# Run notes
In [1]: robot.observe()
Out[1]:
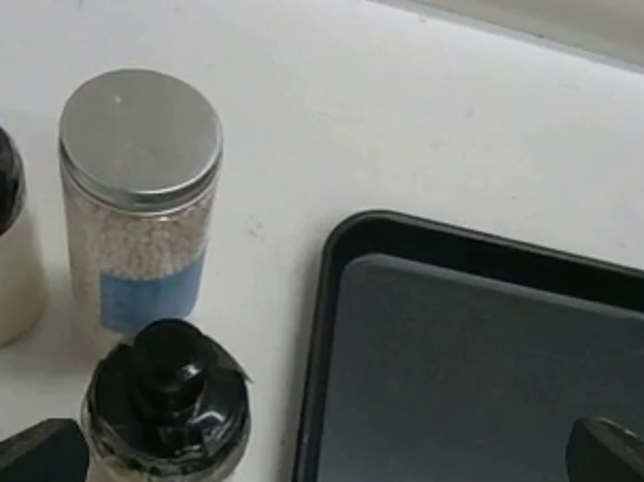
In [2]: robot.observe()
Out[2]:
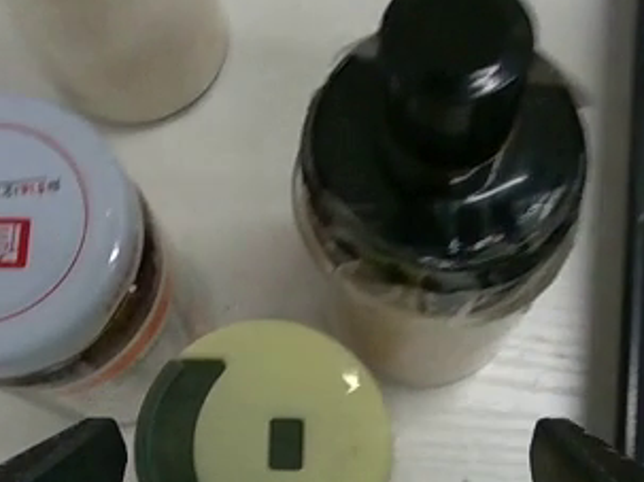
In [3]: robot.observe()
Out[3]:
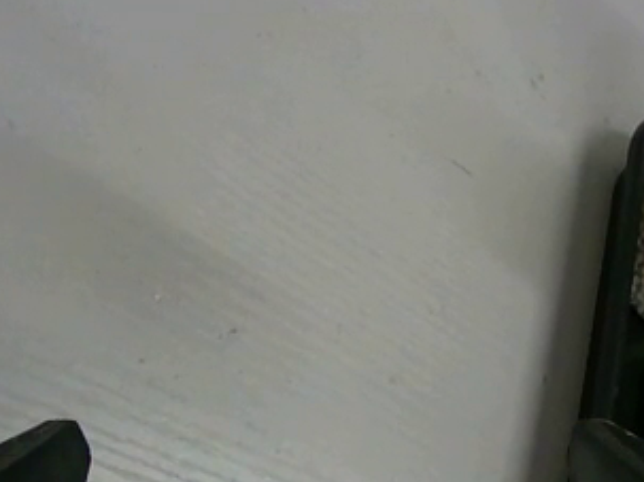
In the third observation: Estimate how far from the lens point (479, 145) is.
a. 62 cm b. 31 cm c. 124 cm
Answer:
b
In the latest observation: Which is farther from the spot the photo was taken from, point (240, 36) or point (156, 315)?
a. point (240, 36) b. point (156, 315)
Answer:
a
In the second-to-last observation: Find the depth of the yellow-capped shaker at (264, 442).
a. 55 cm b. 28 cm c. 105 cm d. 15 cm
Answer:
d
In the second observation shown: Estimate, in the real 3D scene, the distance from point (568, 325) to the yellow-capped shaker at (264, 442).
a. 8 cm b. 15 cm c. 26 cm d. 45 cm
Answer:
b
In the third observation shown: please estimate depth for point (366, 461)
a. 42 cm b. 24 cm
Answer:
b
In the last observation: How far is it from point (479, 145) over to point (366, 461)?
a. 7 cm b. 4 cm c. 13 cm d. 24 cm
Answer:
c
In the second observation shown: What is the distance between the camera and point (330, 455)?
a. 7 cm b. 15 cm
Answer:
b
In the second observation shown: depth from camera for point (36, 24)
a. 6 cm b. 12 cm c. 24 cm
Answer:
c
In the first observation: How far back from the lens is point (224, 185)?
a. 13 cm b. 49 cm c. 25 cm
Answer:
b
